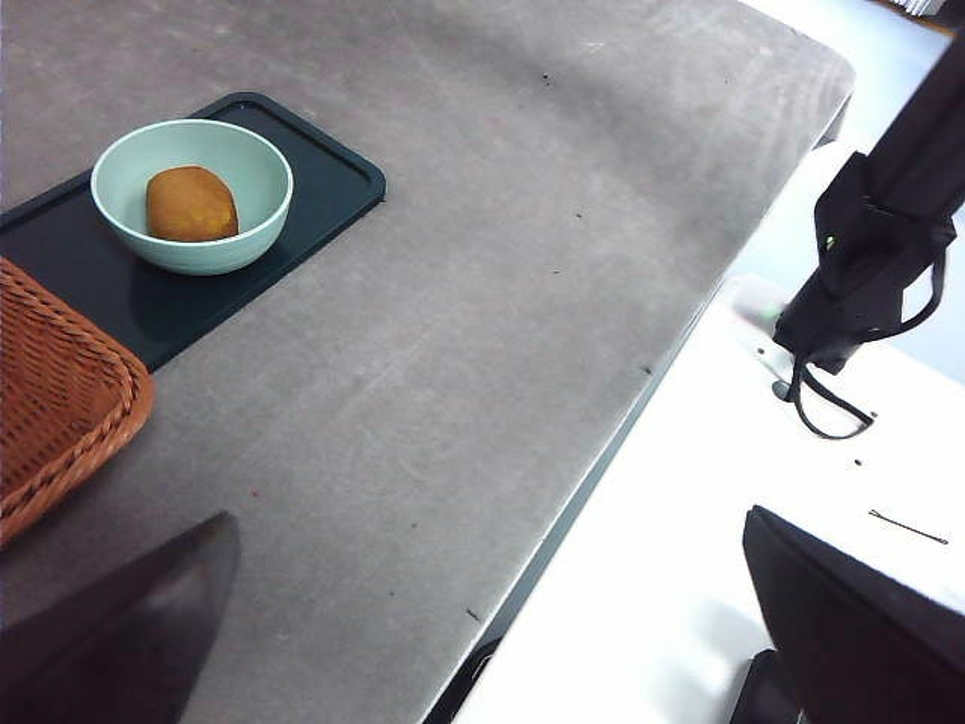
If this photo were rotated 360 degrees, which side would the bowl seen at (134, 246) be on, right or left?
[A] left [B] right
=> A
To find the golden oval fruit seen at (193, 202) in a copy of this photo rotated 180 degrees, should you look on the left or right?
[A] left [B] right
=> B
